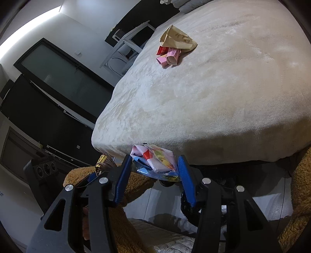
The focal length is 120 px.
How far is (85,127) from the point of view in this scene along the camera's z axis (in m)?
1.245

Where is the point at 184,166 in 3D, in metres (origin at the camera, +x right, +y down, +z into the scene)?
(0.027, 0.033, 0.098)

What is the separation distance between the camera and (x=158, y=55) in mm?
378

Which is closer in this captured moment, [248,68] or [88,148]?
[248,68]

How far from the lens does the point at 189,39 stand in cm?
23.1

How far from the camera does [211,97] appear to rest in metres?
0.162

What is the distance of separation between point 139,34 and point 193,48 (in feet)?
6.594

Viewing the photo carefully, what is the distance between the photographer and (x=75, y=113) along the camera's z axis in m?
1.304

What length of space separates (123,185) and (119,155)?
0.297m

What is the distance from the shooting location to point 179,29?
0.220 meters

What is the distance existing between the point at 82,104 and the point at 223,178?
1.708 m

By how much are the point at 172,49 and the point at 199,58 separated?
79 mm

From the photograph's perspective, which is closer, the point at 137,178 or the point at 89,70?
the point at 137,178

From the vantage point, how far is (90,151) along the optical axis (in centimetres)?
125.6

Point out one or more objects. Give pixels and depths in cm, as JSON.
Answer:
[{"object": "colourful wrapper", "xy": [155, 161], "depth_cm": 11.6}]

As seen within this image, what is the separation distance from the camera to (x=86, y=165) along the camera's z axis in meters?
1.168

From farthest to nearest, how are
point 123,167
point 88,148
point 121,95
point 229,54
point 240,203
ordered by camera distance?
point 88,148 > point 121,95 > point 229,54 > point 123,167 > point 240,203

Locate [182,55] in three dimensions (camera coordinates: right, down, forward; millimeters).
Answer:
(76, -195, 269)
